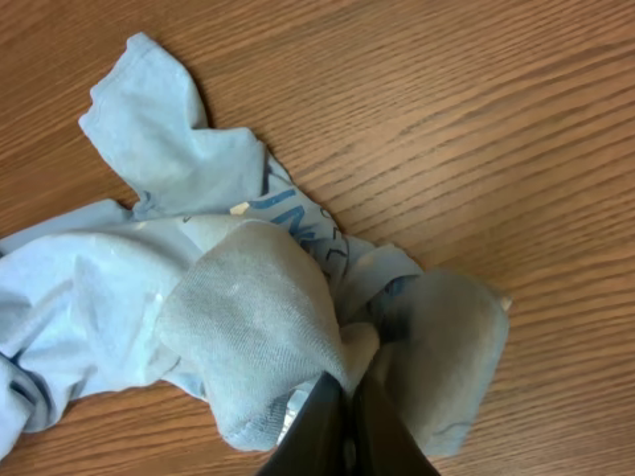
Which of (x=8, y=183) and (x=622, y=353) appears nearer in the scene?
(x=622, y=353)

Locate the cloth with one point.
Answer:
(246,304)

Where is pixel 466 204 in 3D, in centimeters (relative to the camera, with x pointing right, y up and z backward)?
(9.8, 2.2, -27.5)

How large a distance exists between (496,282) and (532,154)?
0.085 meters

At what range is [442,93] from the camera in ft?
0.898

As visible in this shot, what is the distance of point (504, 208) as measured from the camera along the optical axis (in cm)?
26.9

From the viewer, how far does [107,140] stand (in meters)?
0.321

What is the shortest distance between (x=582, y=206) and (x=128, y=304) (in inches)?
12.22

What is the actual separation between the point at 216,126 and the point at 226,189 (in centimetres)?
5.0

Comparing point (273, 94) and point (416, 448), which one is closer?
point (416, 448)

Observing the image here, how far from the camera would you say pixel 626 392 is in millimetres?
258

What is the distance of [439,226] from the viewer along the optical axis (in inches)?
11.03

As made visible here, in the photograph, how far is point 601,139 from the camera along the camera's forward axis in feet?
0.824

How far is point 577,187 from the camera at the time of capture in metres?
0.256

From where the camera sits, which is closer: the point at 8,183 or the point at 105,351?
the point at 105,351

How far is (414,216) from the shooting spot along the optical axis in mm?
284

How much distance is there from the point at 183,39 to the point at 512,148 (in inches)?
9.62

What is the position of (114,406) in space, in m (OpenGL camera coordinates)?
(-0.162, -0.136, -0.356)
